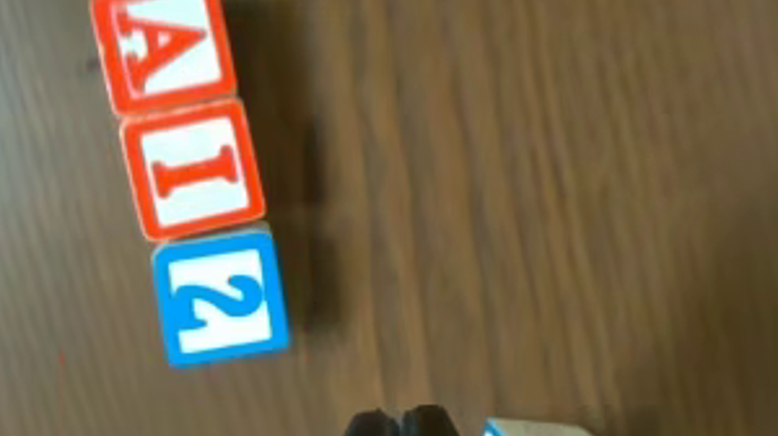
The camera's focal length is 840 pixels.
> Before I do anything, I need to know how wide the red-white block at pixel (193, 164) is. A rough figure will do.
About 0.03 m.
